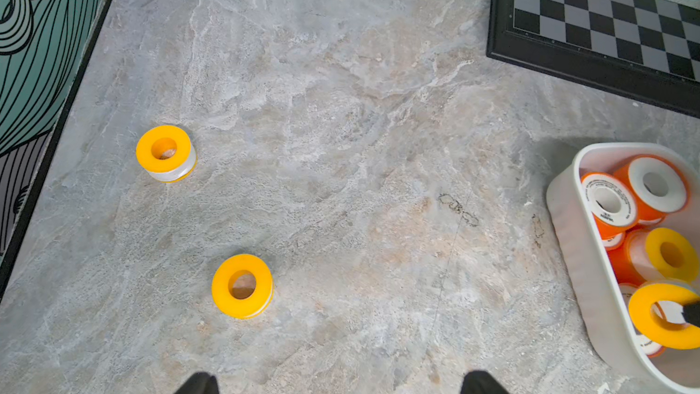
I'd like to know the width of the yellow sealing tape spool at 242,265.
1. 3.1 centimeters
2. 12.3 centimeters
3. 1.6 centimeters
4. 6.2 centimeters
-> 4
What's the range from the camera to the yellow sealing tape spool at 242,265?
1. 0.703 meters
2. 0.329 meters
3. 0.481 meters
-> 2
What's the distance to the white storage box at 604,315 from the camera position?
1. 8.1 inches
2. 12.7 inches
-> 2
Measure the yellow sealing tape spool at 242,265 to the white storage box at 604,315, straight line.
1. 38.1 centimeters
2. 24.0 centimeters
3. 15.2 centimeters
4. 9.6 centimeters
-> 1
